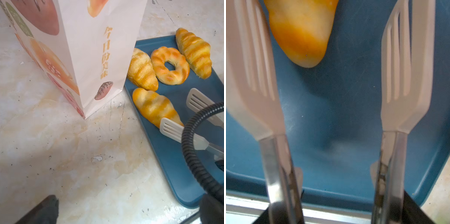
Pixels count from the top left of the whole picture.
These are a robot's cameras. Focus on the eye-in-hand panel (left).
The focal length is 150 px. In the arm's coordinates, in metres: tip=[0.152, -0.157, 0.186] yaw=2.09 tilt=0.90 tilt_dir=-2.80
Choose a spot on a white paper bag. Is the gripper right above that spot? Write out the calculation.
White paper bag: pixel (97, 48)
Spot straight below the gripper: (105, 195)
Error right in the picture ≈ -0.030 m
Error up in the picture ≈ 0.149 m
Picture right, in the arm's axes = (cos(yaw), sin(yaw)) = (cos(2.09), sin(2.09)) = (-0.496, 0.868)
Picture up, in the arm's axes = (-sin(yaw), cos(yaw)) = (-0.868, -0.496)
Move = error right · picture right + error up · picture up = -0.030 · (-0.496, 0.868) + 0.149 · (-0.868, -0.496) = (-0.114, -0.100) m
New position = tip + move = (0.152, -0.157) + (-0.114, -0.100) = (0.038, -0.257) m
Length of the move = √((-0.114)² + (-0.100)²) = 0.152 m
Lined up (within 0.02 m)? 0.152 ≥ 0.02, so no
